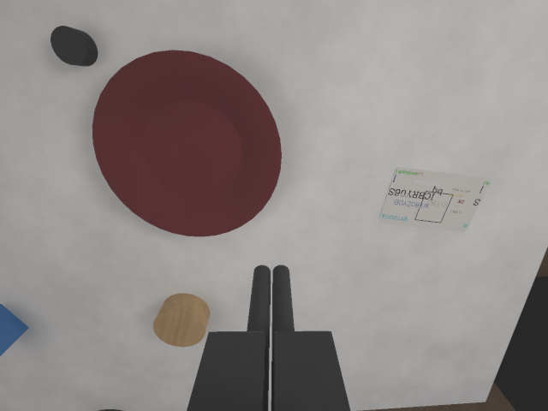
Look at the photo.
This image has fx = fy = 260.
Q1. Does the cap near <74, 46> fall at a range of less than 70 millimetres from the camera? (Y/N)
A1. N

Q2. Let me know the depth of the point at <384, 317>. In millimetres, please. Tell me briefly.
A2. Somewhere near 293 millimetres.

Q3. The point at <73, 241> is how far from the camera? In millimetres, please. Tell me briefly.
A3. Estimated at 248 millimetres.

Q4. If you stretched a string from the cylinder near <181, 320> straight to the cap near <74, 46>, how long would it be? In millimetres, please. Tell me briefly.
A4. Just about 241 millimetres.

Q5. What depth would a depth sensor at the camera report for the plate near <187, 143>? In millimetres, please. Answer in a sentence.
A5. Its depth is about 207 millimetres.

Q6. Is the cylinder near <181, 320> farther from the camera than the point at <142, 143>, or is it the other way around? Answer in a sentence.
A6. The cylinder near <181, 320> is the farther one.

Q7. Find the real distance, not the image one, between the point at <24, 157> and the plate near <187, 143>. In millimetres, please. Tell me briefly.
A7. About 137 millimetres, straight-line.

